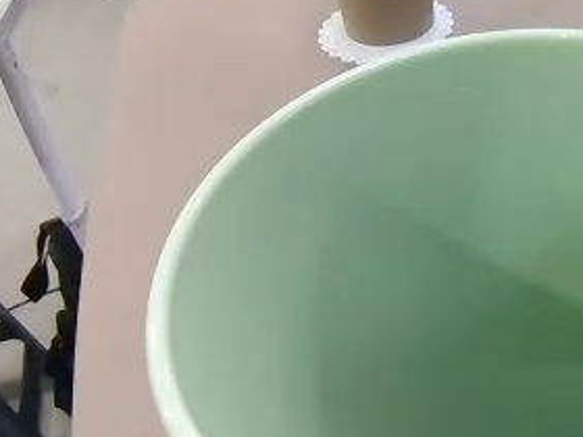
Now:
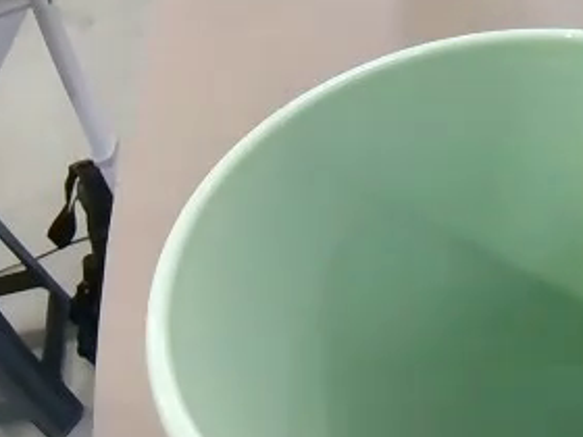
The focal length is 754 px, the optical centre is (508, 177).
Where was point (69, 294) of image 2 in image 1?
[44, 346]
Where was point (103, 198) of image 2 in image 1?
[73, 257]
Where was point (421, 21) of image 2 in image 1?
hidden
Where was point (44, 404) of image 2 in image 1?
out of view
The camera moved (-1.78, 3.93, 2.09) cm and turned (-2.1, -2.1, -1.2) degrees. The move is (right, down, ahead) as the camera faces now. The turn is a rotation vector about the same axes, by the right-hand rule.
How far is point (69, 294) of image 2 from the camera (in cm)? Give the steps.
Match in image 1: (44, 346)
Lens distortion: too large to triangulate
Depth by eye ≈ 135.3 cm
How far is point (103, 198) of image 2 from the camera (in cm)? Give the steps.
Match in image 1: (73, 257)
Lens distortion: too large to triangulate
Depth by eye ≈ 104.3 cm
